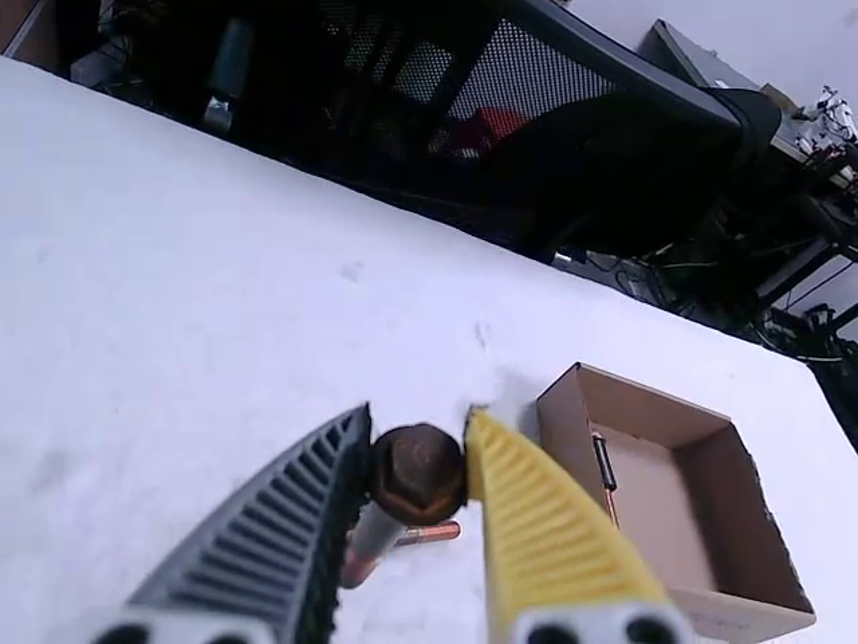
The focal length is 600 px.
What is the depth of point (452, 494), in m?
0.11
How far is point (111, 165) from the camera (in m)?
0.39
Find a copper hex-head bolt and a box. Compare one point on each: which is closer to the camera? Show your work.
Copper hex-head bolt: at (418, 468), depth: about 11.4 cm
Box: at (689, 502), depth: about 44.8 cm
Depths: 11.4 < 44.8
Closer to the camera: copper hex-head bolt
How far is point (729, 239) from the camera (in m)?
2.44
